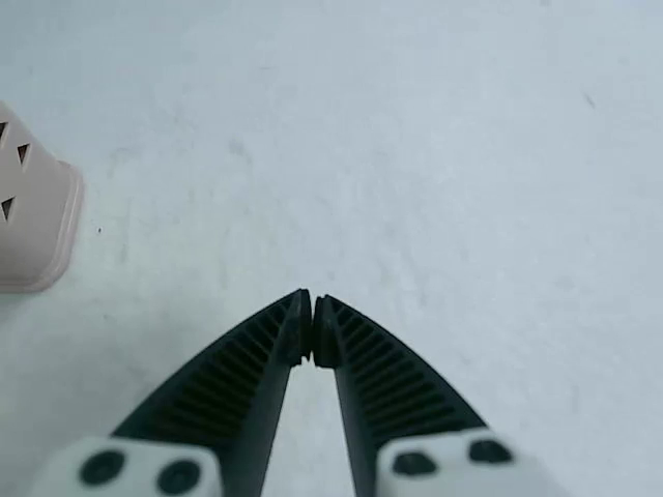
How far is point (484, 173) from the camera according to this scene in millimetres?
250

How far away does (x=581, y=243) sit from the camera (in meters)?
0.235

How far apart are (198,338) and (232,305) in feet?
0.069

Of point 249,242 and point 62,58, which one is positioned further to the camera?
point 62,58

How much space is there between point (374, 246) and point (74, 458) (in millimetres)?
174

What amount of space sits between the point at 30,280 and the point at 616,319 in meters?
0.275

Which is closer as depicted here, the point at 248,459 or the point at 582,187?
the point at 248,459

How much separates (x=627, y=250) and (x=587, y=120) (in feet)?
0.255

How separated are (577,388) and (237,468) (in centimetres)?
18.0

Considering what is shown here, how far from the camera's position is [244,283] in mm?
227

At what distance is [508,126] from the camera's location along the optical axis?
261 mm

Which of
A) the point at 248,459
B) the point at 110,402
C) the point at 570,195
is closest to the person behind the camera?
the point at 248,459

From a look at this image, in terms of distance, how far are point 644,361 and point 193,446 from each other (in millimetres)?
211

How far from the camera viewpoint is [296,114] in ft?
0.865

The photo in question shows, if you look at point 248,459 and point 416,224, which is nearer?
point 248,459

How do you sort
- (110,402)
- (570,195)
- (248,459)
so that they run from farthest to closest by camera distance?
1. (570,195)
2. (110,402)
3. (248,459)

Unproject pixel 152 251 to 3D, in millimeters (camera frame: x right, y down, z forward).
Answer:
(-95, 1, 233)

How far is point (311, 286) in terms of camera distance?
8.92 inches

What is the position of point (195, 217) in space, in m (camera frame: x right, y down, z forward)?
(-0.076, -0.016, 0.240)

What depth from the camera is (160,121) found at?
0.857ft

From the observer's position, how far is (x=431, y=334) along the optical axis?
8.58 inches

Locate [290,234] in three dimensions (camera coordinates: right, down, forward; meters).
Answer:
(-0.026, -0.007, 0.237)

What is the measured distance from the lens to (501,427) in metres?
0.203
